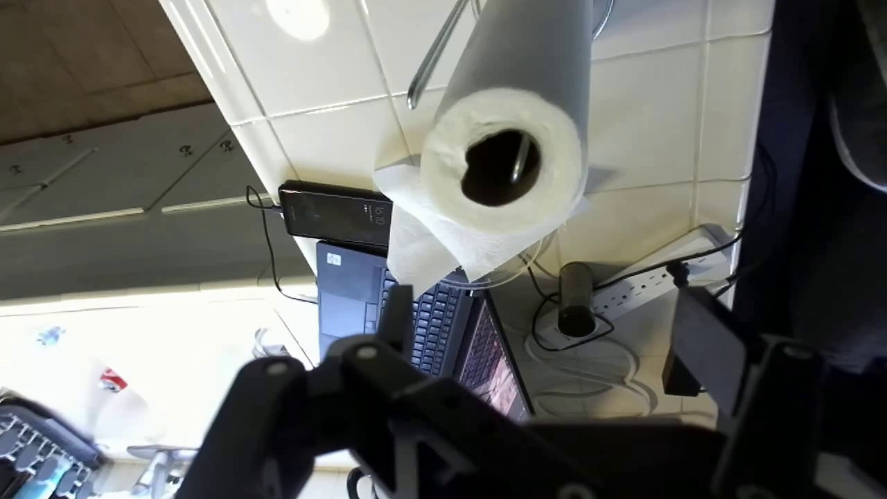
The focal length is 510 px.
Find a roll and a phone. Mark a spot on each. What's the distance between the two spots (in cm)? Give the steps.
Roll: pixel (513, 108), depth ~ 22.8 cm
Phone: pixel (337, 213), depth ~ 65.1 cm
Gap in the image plane ~ 17.1 cm
Depth gap = 65.1 - 22.8 = 42.3 cm
Straight-line distance = sqrt(gap in the image plane**2 + depth gap**2) = sqrt(17.1**2 + 42.3**2) = 45.6 cm
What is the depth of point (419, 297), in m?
0.723
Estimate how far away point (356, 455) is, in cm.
11.6
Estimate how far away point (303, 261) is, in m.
0.788
